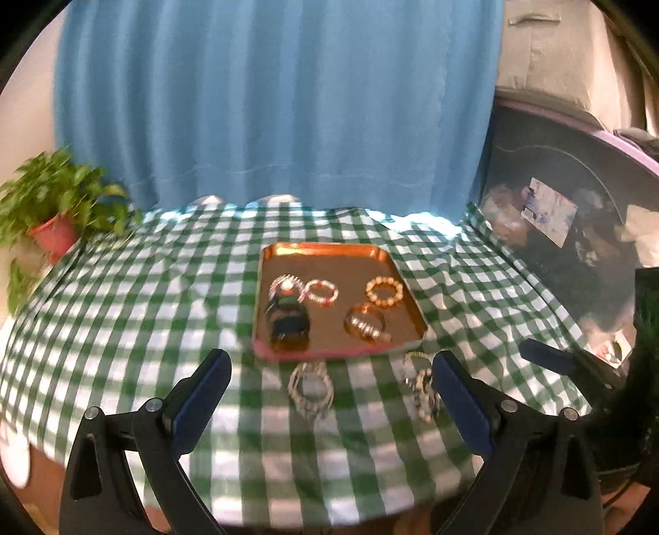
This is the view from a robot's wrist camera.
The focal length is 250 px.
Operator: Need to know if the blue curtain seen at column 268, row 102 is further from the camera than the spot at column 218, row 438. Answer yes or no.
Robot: Yes
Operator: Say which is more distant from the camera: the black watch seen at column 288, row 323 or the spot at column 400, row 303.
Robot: The spot at column 400, row 303 sits farther back.
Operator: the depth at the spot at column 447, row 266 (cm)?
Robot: Looks like 51.0 cm.
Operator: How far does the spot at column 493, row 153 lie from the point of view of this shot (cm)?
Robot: Close to 57.3 cm.
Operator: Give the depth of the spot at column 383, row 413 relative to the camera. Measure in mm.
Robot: About 270 mm.
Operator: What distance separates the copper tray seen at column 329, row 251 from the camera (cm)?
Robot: 51.6 cm.
